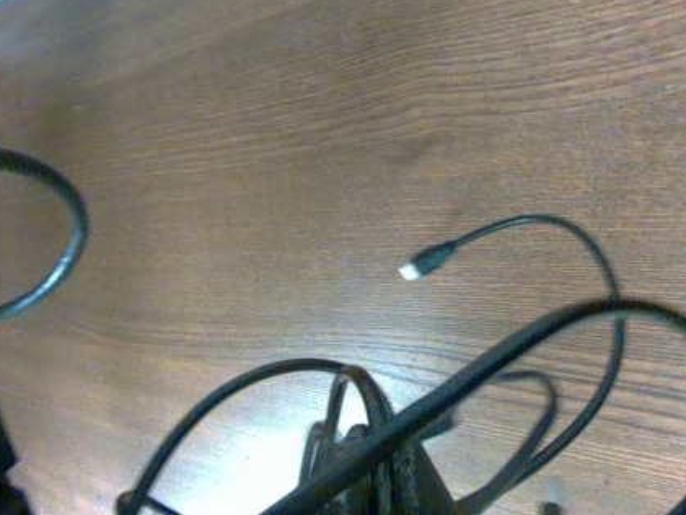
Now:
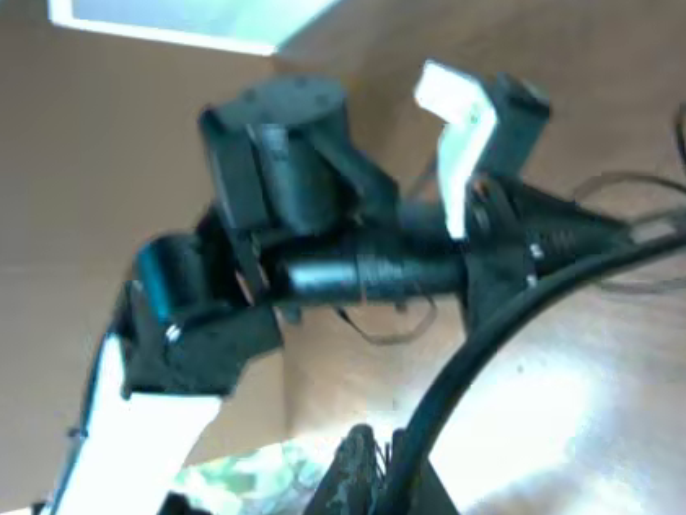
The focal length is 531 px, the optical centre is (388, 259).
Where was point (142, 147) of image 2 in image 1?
out of view
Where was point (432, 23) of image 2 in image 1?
[162, 15]
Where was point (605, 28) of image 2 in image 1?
[386, 40]
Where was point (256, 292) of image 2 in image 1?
moved
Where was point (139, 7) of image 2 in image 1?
out of view
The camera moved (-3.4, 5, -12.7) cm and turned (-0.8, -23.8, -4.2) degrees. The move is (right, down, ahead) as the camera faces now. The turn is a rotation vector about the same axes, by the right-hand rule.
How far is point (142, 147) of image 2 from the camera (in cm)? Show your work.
Match in image 1: out of view, so can't triangulate
Depth by eye ~ 97.4 cm
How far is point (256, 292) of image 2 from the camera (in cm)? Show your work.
Match in image 1: it moved, so can't triangulate
Depth by eye ~ 26.2 cm
